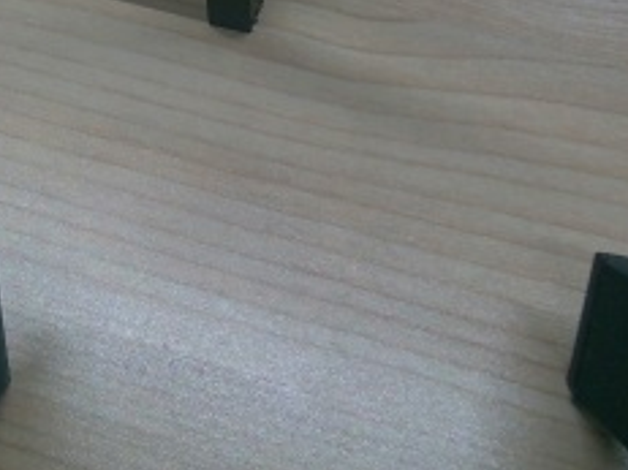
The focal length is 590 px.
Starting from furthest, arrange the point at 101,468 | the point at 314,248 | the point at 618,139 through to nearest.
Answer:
1. the point at 618,139
2. the point at 314,248
3. the point at 101,468

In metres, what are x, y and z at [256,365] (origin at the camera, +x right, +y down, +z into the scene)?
(-0.010, 0.023, 0.105)

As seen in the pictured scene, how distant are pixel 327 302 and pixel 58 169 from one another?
6.2cm

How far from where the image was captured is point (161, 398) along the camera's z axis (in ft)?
0.329

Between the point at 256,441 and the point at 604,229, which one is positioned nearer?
the point at 256,441

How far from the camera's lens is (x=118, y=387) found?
10.0 centimetres

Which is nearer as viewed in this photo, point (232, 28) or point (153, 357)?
point (153, 357)

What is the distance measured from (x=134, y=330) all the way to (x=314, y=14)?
3.43 inches

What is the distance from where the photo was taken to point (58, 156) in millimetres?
119

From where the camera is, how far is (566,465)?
0.342ft

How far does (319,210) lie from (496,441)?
0.170 feet

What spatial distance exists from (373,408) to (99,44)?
10.0 cm

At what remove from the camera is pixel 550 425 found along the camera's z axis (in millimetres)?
107

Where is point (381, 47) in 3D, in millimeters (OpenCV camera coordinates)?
(15, -44, 141)

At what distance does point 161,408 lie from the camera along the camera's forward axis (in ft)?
0.326

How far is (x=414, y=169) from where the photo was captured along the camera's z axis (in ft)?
0.417

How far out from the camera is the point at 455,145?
13.1cm

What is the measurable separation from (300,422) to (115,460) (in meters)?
0.032

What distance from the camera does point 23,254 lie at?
10.8 centimetres

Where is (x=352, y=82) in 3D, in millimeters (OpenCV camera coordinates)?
(8, -34, 136)

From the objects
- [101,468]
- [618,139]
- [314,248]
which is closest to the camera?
[101,468]

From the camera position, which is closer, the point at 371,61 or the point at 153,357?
the point at 153,357

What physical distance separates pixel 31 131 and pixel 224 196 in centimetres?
4.5
